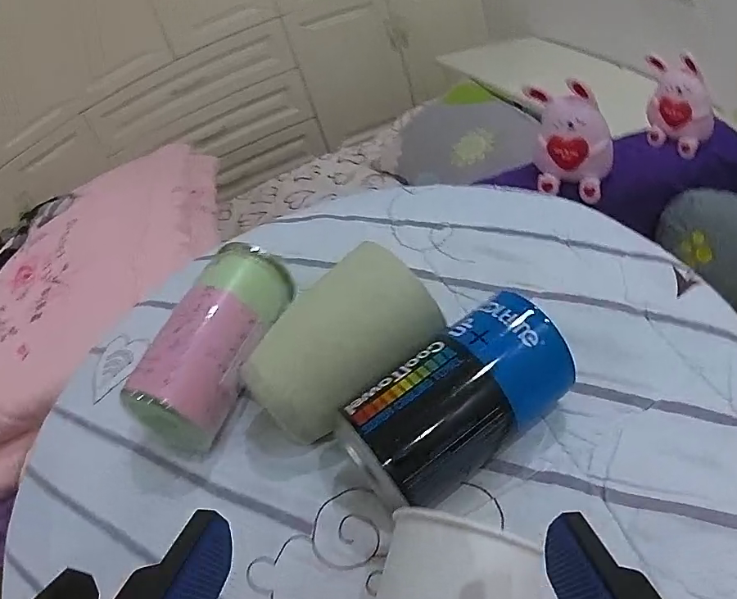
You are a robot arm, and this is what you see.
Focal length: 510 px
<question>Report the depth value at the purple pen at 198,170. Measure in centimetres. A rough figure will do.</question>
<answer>can't see any purple pen</answer>
<question>Could you work out the distance between the point at 79,218 and the point at 666,11 (centimetres)? A rough figure will do.</question>
<answer>about 155 centimetres</answer>
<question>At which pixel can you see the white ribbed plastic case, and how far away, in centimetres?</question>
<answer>not in this picture</answer>
